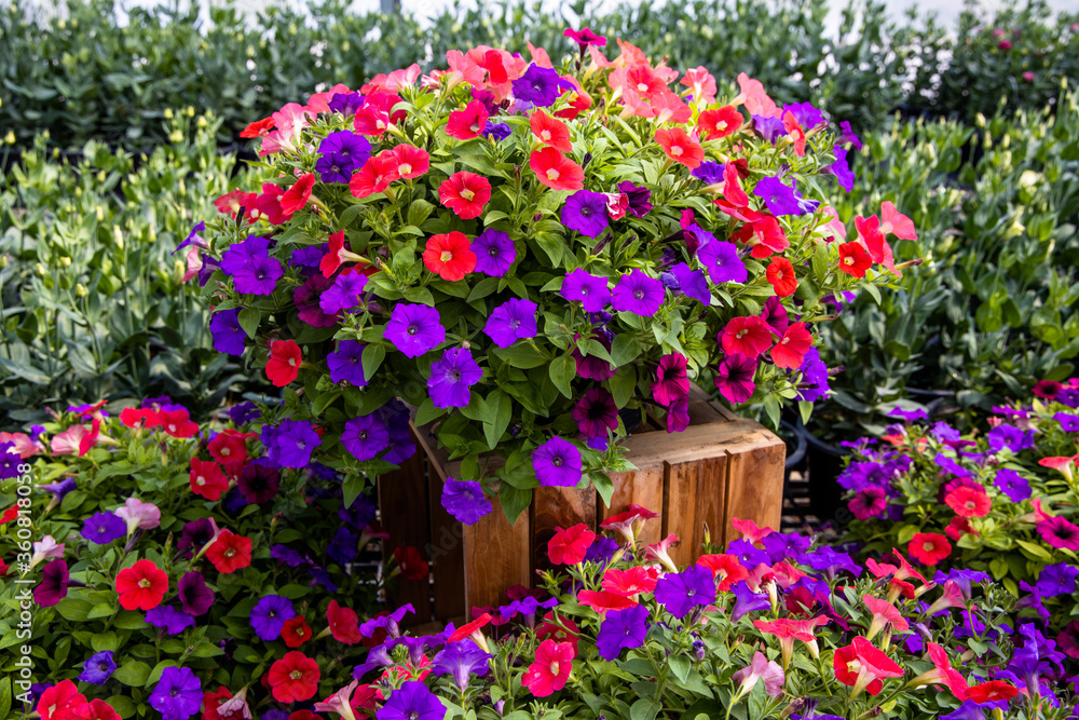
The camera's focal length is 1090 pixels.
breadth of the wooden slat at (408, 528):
5.0 centimeters
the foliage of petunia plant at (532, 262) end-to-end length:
62.1 centimeters
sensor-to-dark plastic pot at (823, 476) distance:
158.4 centimeters
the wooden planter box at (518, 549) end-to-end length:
40.2 centimeters
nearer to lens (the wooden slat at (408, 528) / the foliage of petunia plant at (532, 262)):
The foliage of petunia plant
